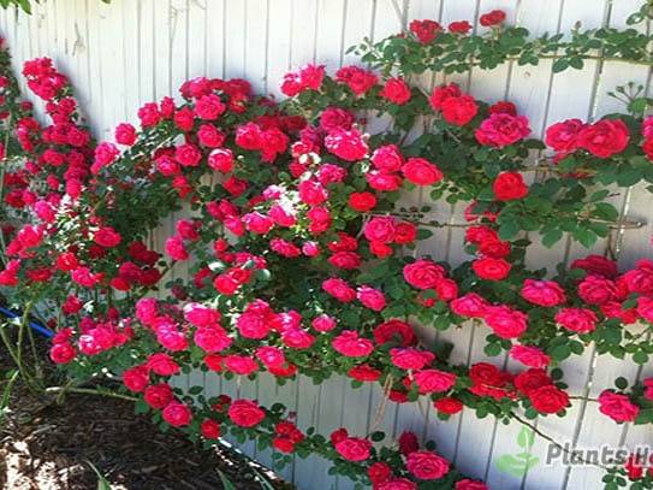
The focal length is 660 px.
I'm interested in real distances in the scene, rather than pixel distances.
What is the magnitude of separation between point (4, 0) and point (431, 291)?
8.36ft

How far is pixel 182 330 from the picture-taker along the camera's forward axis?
2.02 m

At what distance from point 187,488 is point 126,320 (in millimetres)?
650

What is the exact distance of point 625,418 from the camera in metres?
1.62

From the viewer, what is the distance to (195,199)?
2.51 meters

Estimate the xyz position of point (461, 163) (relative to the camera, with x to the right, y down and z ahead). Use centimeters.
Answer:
(35, -21, 175)

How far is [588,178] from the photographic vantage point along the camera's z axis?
1.61 m

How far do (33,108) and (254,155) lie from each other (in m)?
1.91

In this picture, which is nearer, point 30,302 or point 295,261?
point 295,261

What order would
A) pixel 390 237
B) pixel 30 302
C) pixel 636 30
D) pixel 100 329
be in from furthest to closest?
pixel 30 302 → pixel 100 329 → pixel 390 237 → pixel 636 30

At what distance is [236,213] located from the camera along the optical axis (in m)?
2.26

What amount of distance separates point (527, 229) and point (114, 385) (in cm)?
218

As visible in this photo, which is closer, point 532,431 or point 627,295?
point 627,295

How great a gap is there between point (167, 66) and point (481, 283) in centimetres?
160

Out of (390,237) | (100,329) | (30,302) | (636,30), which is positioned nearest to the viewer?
(636,30)

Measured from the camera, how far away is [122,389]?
241 cm

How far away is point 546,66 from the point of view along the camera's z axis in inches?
67.2

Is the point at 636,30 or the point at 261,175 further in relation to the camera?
the point at 261,175

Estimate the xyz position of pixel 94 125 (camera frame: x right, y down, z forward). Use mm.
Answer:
(-1111, -570, 3111)

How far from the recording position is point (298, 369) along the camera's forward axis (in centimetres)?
202

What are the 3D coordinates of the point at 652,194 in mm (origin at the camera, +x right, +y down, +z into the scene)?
(770, -119, 1594)

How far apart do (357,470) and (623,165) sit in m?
1.20

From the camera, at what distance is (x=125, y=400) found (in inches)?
112
